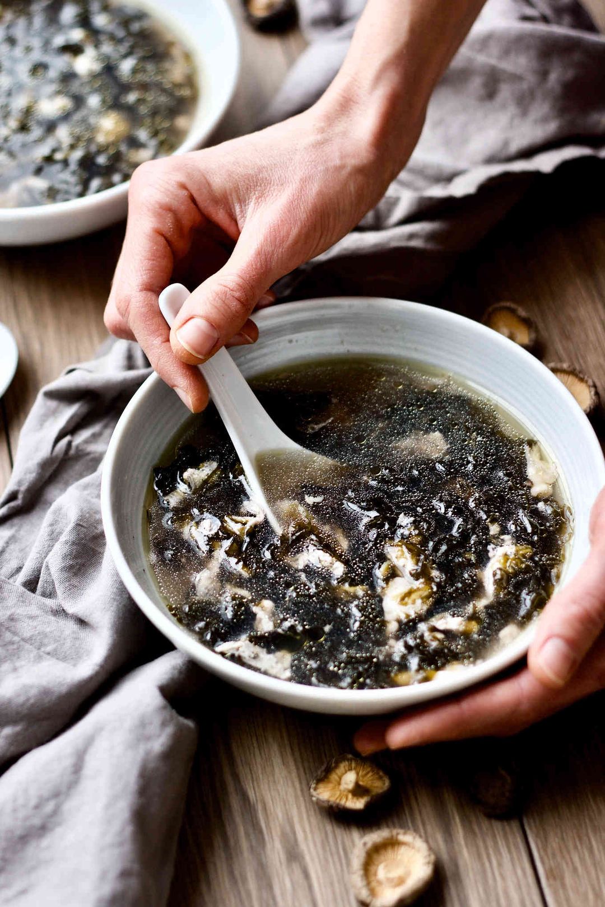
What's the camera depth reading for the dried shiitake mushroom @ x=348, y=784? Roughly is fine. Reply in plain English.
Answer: I'd estimate 50cm.
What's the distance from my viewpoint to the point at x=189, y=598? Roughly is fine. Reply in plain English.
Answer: Around 51cm.
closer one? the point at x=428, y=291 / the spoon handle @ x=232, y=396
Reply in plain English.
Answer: The spoon handle @ x=232, y=396, by the look of it.
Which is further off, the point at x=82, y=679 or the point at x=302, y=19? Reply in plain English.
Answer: That's the point at x=302, y=19.
